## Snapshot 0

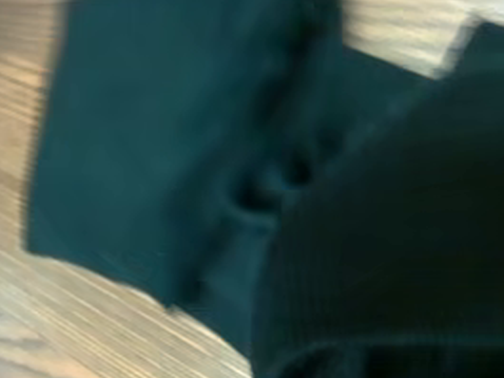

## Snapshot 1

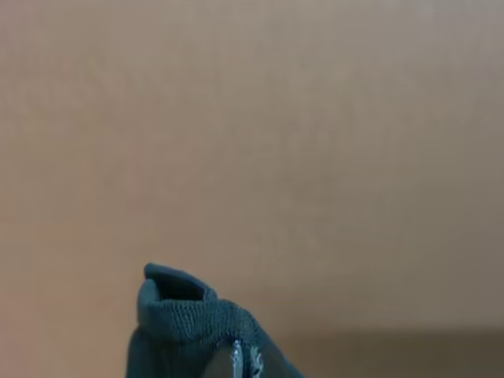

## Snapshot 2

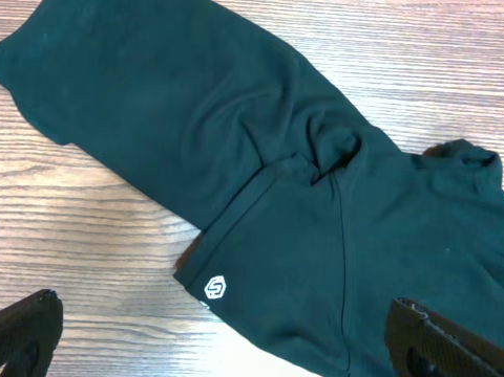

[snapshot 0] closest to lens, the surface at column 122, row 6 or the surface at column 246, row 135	The surface at column 246, row 135
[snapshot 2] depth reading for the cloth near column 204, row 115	29.6 centimetres
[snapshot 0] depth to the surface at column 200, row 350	32.5 centimetres
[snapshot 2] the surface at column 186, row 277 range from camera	28.5 centimetres
